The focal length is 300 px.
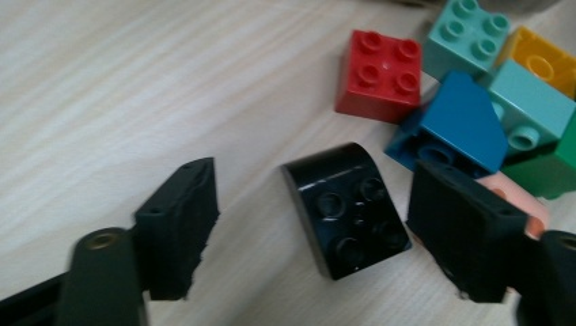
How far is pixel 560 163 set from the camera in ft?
0.358

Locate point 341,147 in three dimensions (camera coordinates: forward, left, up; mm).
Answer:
(119, -22, 6)

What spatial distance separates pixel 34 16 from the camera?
0.135 m

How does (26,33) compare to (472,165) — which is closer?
(472,165)

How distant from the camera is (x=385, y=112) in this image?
0.427 ft

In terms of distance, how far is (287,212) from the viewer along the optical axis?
0.122 meters

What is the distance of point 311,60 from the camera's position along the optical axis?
144 mm

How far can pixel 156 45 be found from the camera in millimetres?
137

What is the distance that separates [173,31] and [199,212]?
0.336ft

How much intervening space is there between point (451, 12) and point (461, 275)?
0.121 metres

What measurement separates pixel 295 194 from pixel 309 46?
3.02 inches

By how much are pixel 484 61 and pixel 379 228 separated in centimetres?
9.1

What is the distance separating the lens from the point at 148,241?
0.214 feet

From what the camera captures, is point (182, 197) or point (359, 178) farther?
point (359, 178)

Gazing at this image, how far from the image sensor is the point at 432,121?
0.106 metres

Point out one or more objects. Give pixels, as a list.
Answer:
- salmon brick [516, 200]

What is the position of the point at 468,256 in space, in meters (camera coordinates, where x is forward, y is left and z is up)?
(0.070, -0.043, -0.022)

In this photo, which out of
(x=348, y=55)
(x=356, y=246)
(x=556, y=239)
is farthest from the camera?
(x=348, y=55)
